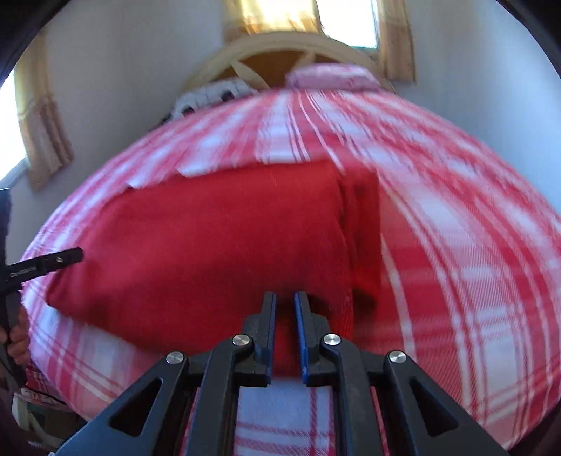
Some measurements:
Input: Now find how far the point at (356, 292) is from the point at (267, 125). [cm] A rough figure will do. Don't use digits.
Output: fifty-one centimetres
Input: How much distance separates the camera from the point at (250, 67), in cm? A rough figure will do. Don't use digits.
Output: one hundred twenty-eight centimetres
Input: Work out how far the point at (248, 215) is from the camera's viewpoint. [cm] A rough figure will do. Don't use digits.
Output: seventeen centimetres
Input: Could you estimate how far the point at (286, 294) is from the camera, in cm? A rough figure will do. Don't use digits.
Output: twelve centimetres
Input: quick q: the point at (267, 125) farther from cam than the point at (356, 292)?
Output: yep
